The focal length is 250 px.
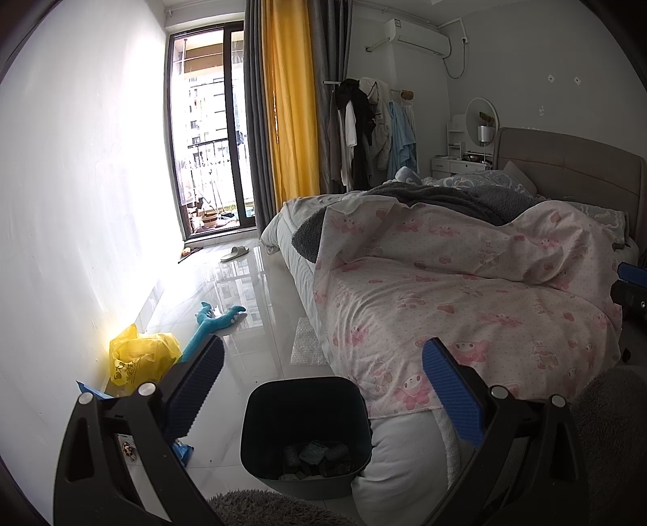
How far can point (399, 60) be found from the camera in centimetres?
185.7

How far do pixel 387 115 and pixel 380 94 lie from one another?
8.45 inches

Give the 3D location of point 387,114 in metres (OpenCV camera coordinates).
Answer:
(0.587, -1.366, 1.849)

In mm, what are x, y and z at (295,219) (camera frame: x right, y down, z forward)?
(-111, -208, 1043)

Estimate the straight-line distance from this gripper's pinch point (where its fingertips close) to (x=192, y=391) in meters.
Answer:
0.073

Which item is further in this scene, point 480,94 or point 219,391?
point 480,94

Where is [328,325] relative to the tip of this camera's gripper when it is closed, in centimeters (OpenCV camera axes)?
(1.7, 9.5, 43.1)

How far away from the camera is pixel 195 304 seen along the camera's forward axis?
126.9 centimetres

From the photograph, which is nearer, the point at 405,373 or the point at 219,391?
the point at 405,373

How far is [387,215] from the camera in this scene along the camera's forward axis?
56.4cm

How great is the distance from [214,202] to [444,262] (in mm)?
3093

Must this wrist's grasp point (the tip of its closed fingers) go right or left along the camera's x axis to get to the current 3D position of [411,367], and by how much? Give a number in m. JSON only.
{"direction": "right", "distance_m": 0.119}

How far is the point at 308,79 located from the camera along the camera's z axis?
1.668m

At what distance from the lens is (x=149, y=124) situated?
1.299 metres

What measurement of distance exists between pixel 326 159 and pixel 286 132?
41.6 centimetres

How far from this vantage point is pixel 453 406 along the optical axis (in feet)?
0.261

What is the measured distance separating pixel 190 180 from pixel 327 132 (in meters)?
1.505

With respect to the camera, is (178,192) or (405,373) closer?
(405,373)

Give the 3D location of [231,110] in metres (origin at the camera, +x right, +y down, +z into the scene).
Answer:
(-0.840, -1.469, 1.865)

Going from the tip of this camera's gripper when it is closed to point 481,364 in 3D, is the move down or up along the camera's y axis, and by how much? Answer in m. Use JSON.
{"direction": "down", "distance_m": 0.088}

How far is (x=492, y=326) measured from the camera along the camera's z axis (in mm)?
308

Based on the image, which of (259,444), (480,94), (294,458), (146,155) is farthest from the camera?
(480,94)

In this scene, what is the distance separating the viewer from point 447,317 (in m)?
0.347

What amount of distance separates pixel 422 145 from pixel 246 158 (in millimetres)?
1833

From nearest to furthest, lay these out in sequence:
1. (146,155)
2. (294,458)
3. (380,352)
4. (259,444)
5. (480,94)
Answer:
1. (380,352)
2. (259,444)
3. (294,458)
4. (146,155)
5. (480,94)

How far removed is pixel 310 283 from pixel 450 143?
8.720ft

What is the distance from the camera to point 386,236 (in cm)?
57.5
